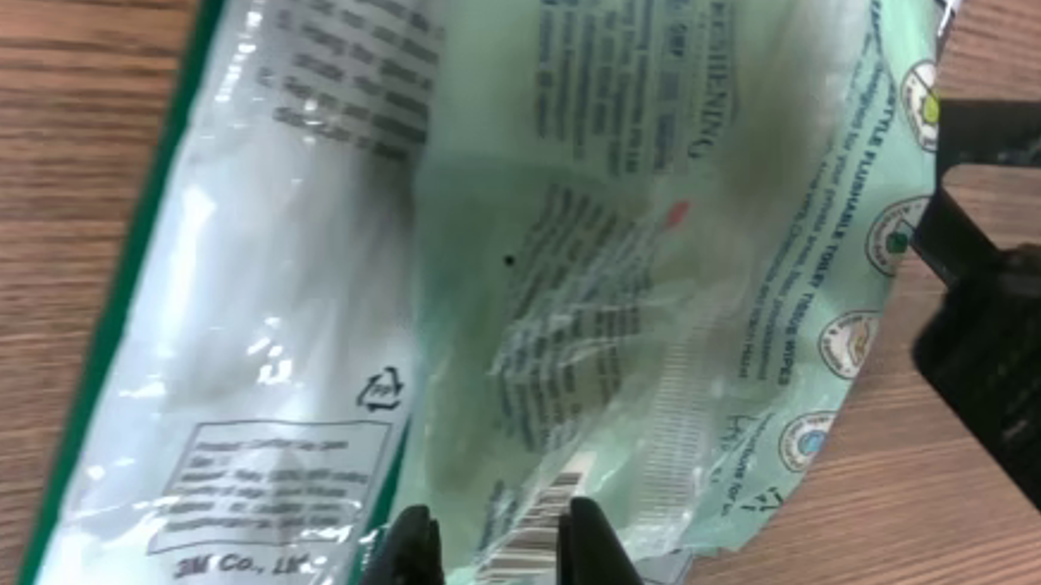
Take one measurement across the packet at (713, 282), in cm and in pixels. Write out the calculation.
Real span: about 7.3 cm
Edges: (417, 237), (877, 308)
Span in the image = sqrt((877 - 417)^2 + (308 - 237)^2) = 465 px
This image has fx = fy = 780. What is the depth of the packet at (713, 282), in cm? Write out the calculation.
Distance from the camera = focal length * real span / span in the image = 780 * 7.3 / 465 = 12.2 cm
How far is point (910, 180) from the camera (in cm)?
11.2
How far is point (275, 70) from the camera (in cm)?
10.8
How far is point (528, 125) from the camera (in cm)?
11.1
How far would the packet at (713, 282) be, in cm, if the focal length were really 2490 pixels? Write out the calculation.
Distance from the camera = focal length * real span / span in the image = 2490 * 7.3 / 465 = 39.1 cm
